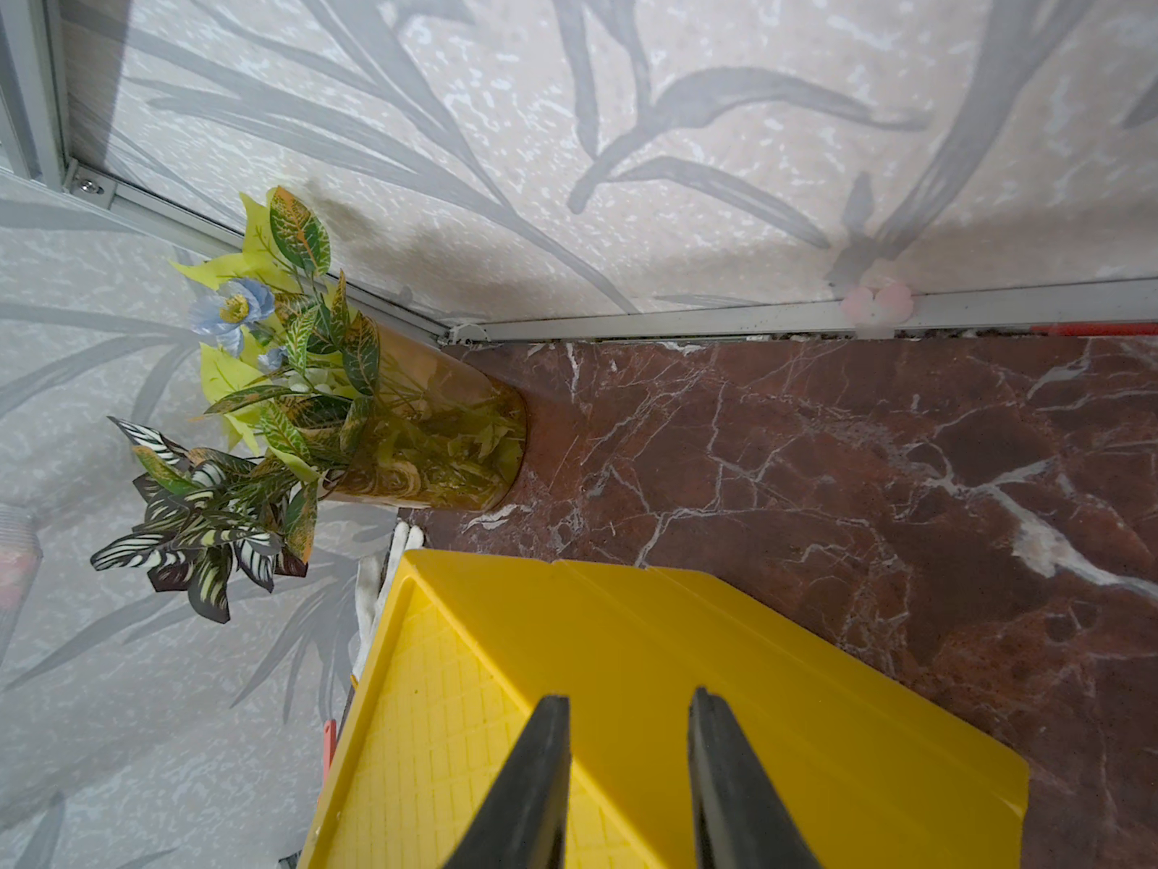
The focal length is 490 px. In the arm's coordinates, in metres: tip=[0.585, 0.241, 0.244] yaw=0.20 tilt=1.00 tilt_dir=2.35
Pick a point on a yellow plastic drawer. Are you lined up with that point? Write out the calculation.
Yellow plastic drawer: pixel (828, 707)
Where the gripper would land if lowered vertically: (908, 651)
Gap right in the image ≈ -0.009 m
Gap up in the image ≈ -0.014 m
Image right, in the arm's axes = (cos(yaw), sin(yaw)) = (cos(0.20), sin(0.20)) = (0.980, 0.199)
Image up, in the arm's axes = (-sin(yaw), cos(yaw)) = (-0.199, 0.980)
Move = gap right · image right + gap up · image up = -0.009 · (0.980, 0.199) + (-0.014) · (-0.199, 0.980) = (-0.006, -0.016) m
Goal = tip + move = (0.585, 0.241) + (-0.006, -0.016) = (0.579, 0.225) m
Length of the move = √((-0.006)² + (-0.016)²) = 0.017 m
Lined up (within 0.02 m)? 0.017 < 0.02, so yes
